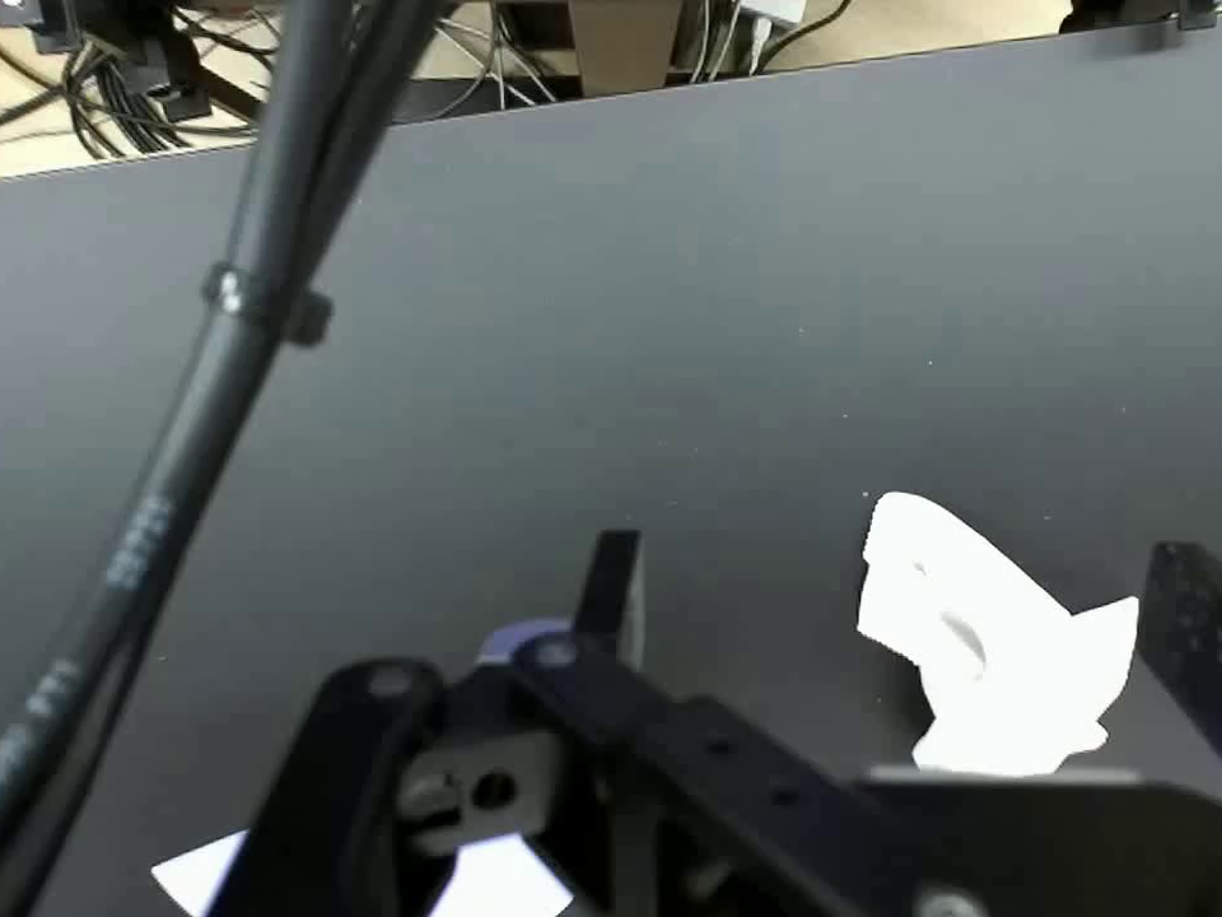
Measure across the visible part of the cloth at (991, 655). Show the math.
True span ~ 15.7 cm
Opposite edges: (858, 610), (1117, 698)
Span in pixels = sqrt((1117 - 858)**2 + (698 - 610)**2) = 274 px
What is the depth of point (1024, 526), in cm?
50.1
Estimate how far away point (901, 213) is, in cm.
46.3
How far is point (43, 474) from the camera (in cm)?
43.6
